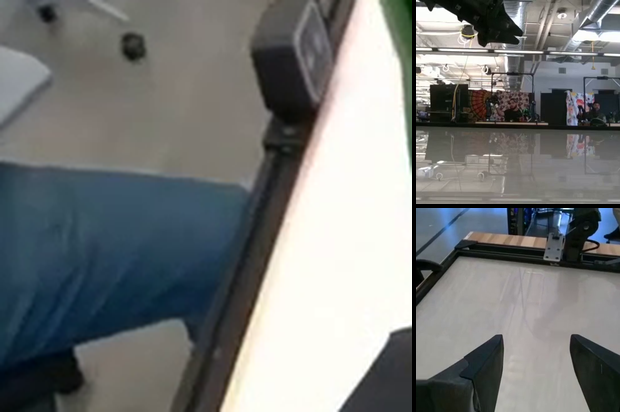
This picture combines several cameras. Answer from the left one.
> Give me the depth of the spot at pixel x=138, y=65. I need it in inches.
about 80.1in
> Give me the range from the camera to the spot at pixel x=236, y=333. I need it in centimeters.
about 37.1cm
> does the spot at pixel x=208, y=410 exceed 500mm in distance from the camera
no
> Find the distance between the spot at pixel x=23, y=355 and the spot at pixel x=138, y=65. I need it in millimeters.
about 1441mm
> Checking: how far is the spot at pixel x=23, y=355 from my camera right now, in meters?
about 0.667m
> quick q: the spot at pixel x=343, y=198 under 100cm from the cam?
yes
